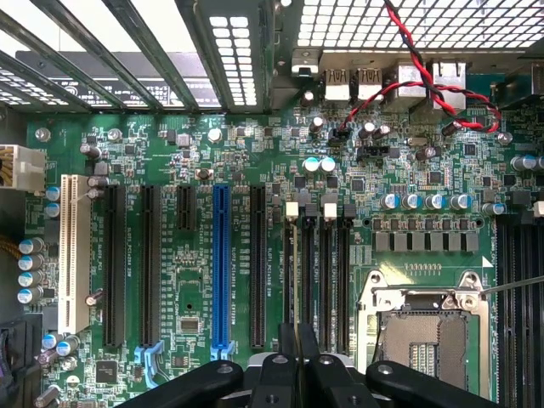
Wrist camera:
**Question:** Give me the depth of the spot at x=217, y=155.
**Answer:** about 20 cm

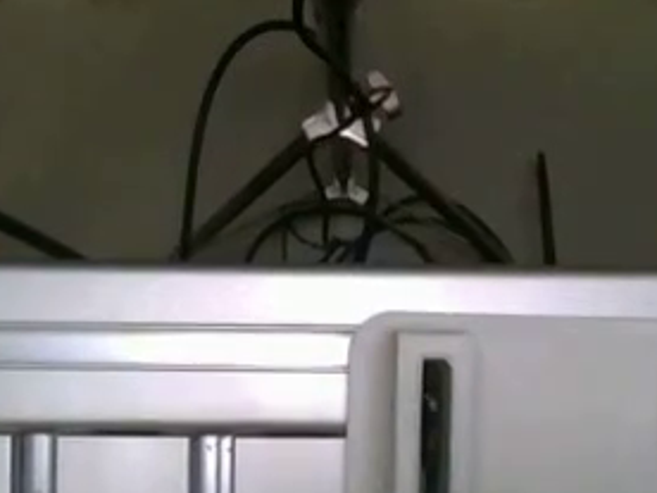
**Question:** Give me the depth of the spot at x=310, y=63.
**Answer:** about 110 cm

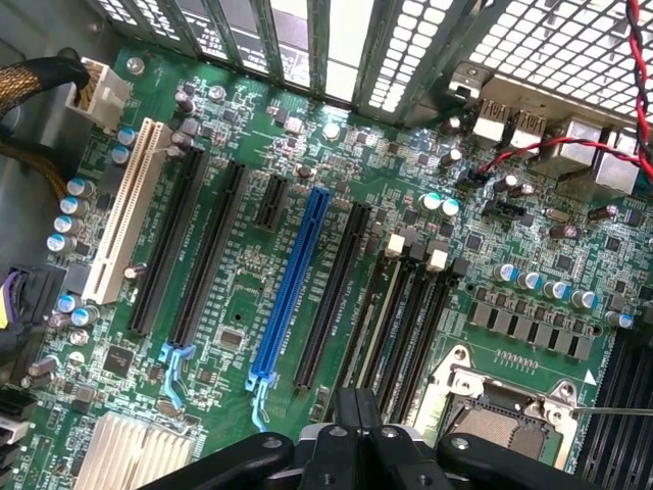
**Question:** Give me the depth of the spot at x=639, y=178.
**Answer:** about 19 cm

